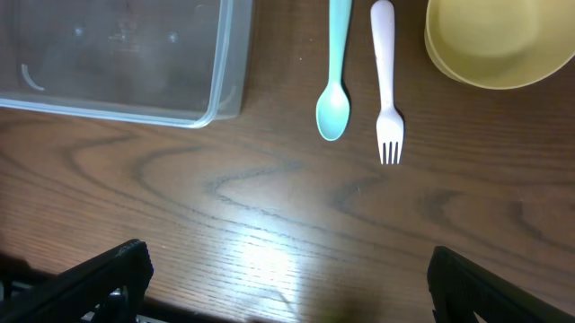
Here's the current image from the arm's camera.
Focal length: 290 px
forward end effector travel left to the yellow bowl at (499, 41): 21.9 cm
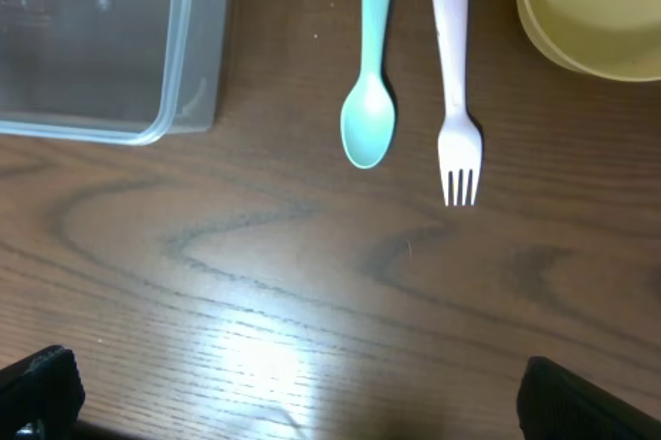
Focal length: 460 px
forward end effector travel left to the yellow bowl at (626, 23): 21.5 cm
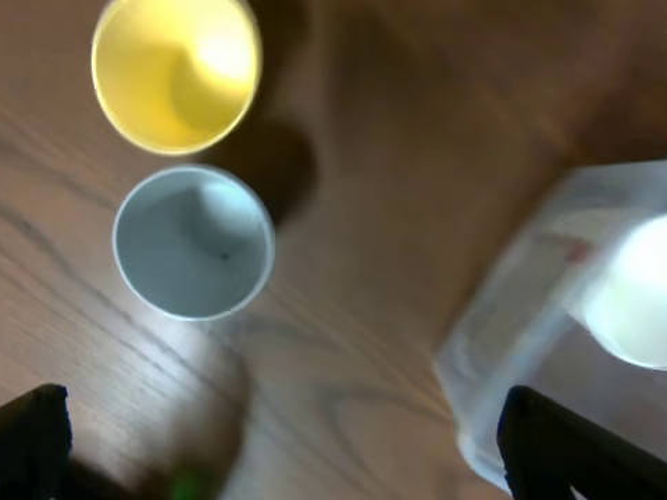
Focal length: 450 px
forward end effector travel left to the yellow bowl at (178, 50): 22.5 cm
